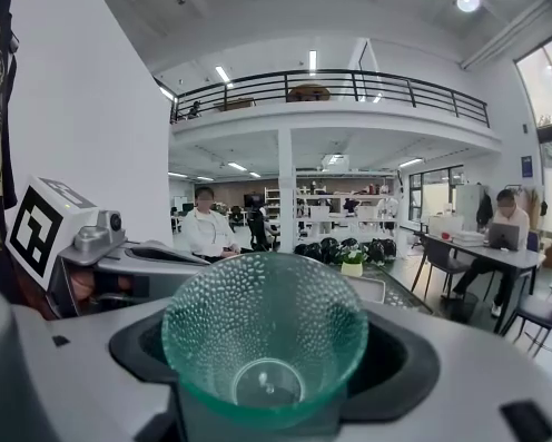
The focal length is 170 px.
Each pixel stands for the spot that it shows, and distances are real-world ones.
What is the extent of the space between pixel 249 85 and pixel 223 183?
5.121m

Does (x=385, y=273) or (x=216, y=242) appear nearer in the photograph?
(x=385, y=273)

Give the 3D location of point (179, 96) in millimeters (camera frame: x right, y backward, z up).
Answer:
(-2260, -3112, 3004)

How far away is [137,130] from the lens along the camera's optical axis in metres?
0.884

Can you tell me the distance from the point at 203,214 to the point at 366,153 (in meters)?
5.258

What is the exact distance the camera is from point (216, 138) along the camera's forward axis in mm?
3069

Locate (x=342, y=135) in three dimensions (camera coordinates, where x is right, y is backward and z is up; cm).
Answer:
(156.6, -358.5, 199.4)

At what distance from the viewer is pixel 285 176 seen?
9.473 ft

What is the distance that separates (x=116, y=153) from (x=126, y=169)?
0.429 ft

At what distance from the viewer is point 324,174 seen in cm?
291.1

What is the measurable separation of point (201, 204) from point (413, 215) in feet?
26.062

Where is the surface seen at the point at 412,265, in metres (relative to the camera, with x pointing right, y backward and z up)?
(2.345, -2.435, -0.758)

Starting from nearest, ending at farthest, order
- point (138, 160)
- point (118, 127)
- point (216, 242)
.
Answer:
point (118, 127) < point (138, 160) < point (216, 242)

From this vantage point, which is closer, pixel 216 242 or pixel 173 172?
pixel 216 242

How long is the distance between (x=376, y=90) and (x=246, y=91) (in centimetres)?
268.7

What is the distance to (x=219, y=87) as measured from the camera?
3.115 meters

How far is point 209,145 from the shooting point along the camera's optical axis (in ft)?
13.091

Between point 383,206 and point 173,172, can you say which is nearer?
point 383,206

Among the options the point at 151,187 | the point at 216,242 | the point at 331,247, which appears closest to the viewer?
the point at 151,187

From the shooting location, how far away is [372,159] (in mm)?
5634

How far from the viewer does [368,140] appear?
3695 mm

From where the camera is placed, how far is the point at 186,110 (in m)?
3.247

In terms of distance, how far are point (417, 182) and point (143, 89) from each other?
8352 millimetres
